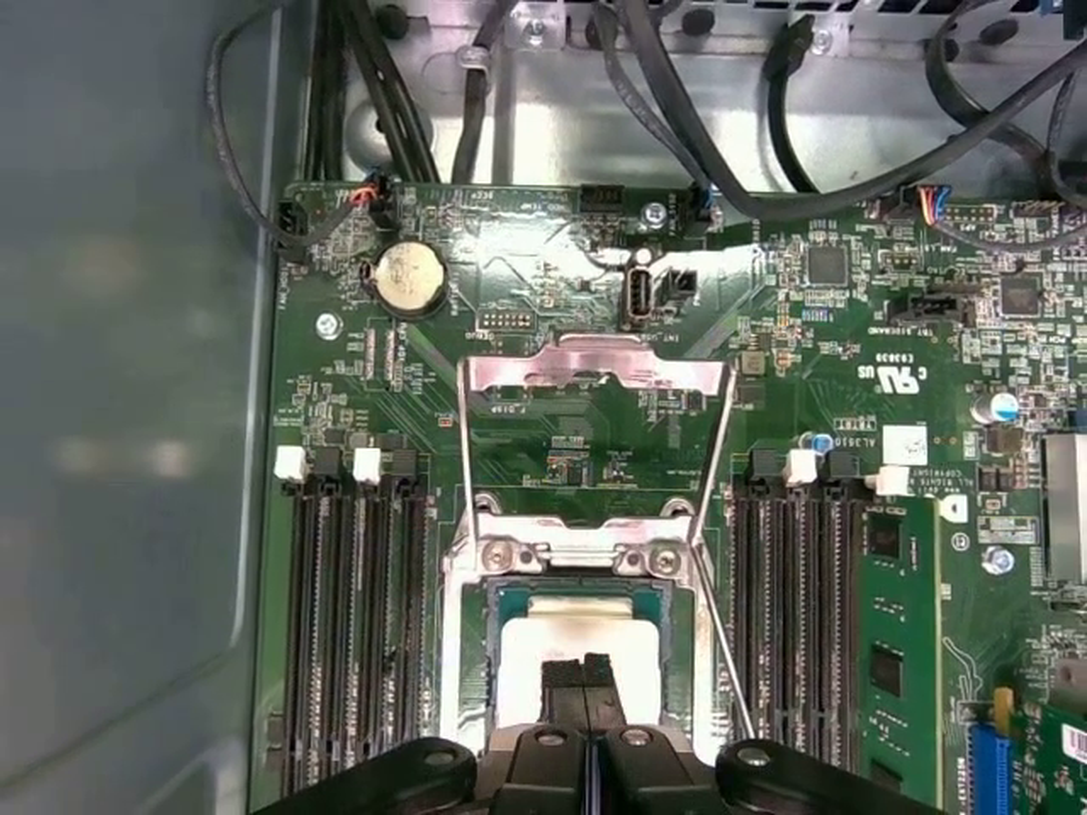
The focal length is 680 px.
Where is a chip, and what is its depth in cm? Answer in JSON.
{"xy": [885, 663], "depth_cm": 17.2}
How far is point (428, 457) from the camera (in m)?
0.19
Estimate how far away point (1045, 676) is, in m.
0.19
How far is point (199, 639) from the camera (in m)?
0.16
